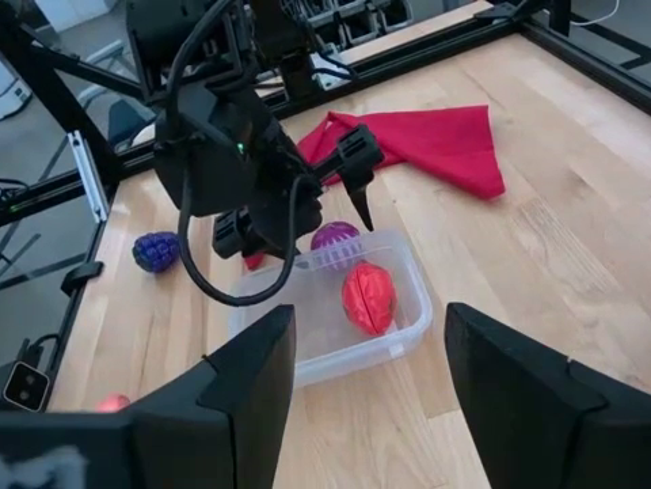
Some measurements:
How far does the camera sit from point x=126, y=198?
Answer:
28.5 inches
How far does the camera sit from point x=543, y=44?
Answer:
26.0 inches
How far does the camera sit from point x=160, y=313?
Answer:
19.8 inches
How far does the camera sit from point x=33, y=330?
Answer:
77.9 inches
How far does the camera sit from point x=289, y=106?
Answer:
29.2 inches
How far does the camera sit from point x=292, y=302?
Answer:
17.8 inches
